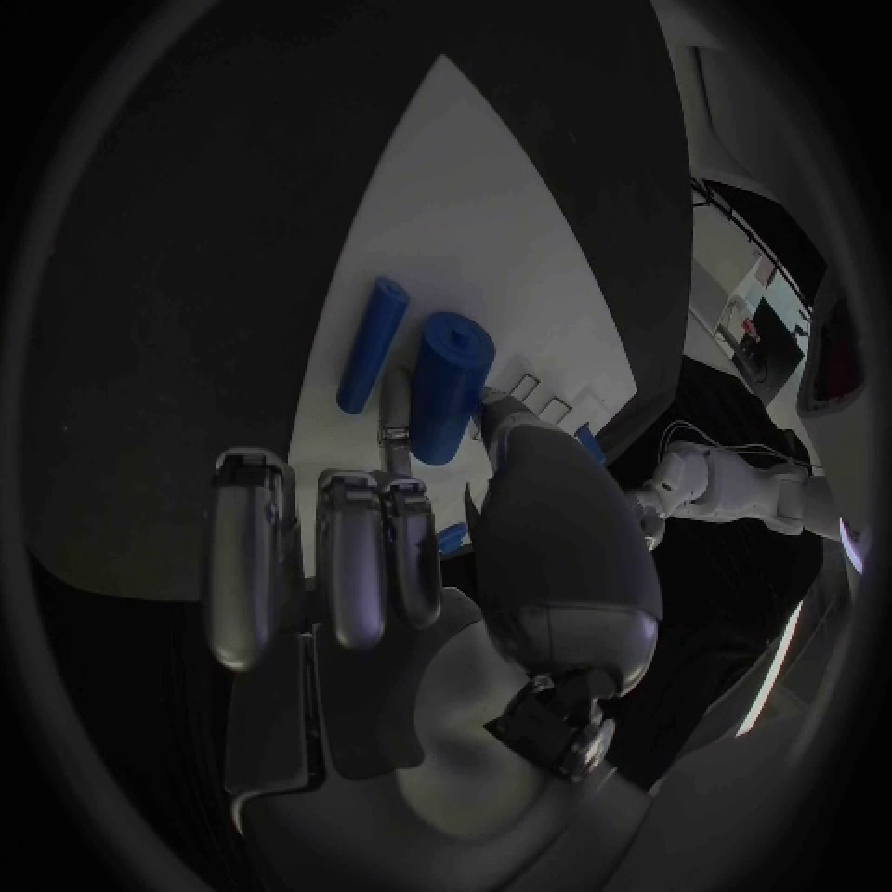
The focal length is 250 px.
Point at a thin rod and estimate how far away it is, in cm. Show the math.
Pixel: (372, 342)
Endpoints: (343, 410), (395, 283)
Size in the image = √((395 - 343)² + (410 - 283)²) = 137 px
Real size ≈ 4.9 cm
Distance = focal length · real size / size in the image = 250 · 4.9 / 137 = 8.9 cm
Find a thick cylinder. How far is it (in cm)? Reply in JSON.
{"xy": [446, 385], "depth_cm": 9.8}
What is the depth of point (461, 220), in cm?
8.2
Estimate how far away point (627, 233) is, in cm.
11.0
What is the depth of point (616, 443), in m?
0.45
